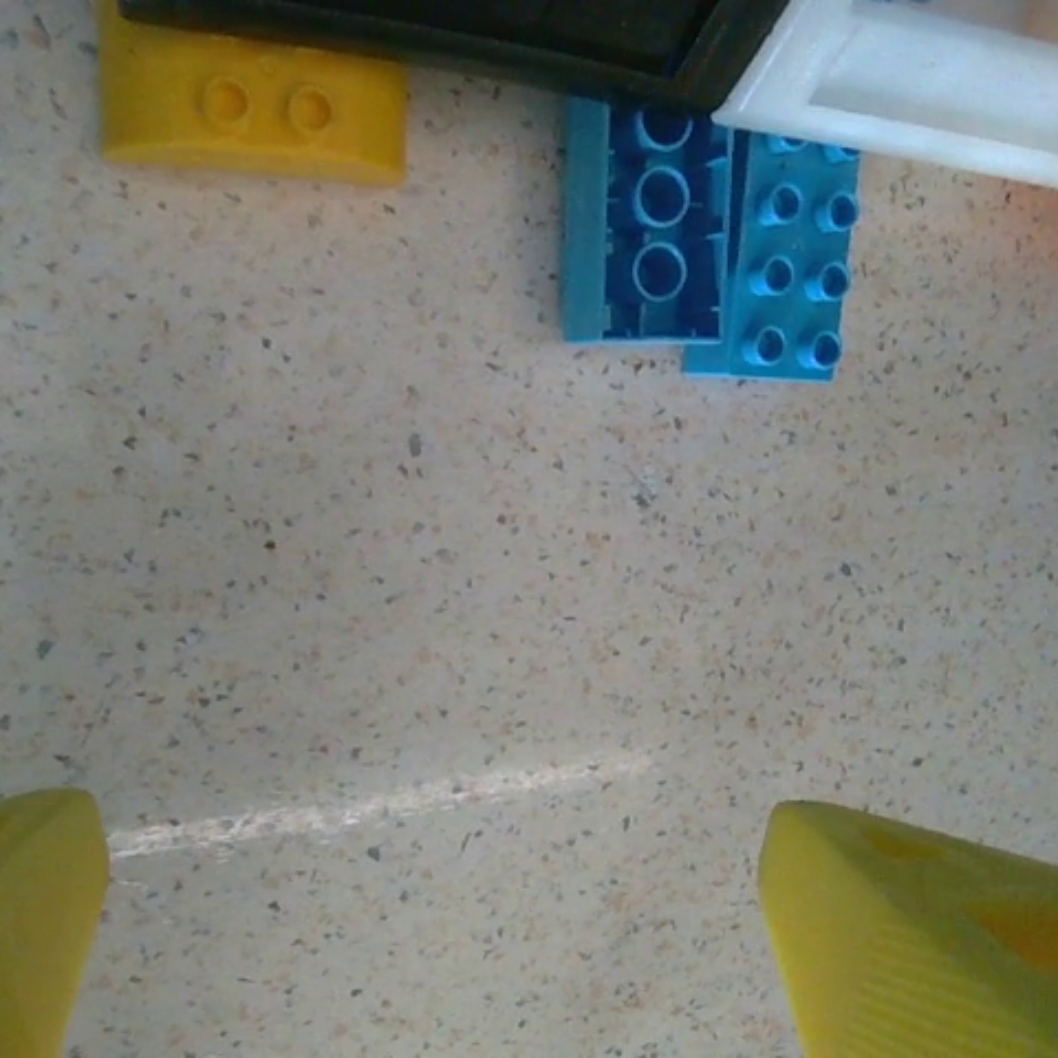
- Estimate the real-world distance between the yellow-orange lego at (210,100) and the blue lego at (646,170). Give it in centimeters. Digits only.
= 9
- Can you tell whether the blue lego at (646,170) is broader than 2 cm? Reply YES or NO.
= YES.
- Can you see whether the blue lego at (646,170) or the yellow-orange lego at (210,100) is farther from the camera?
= blue lego
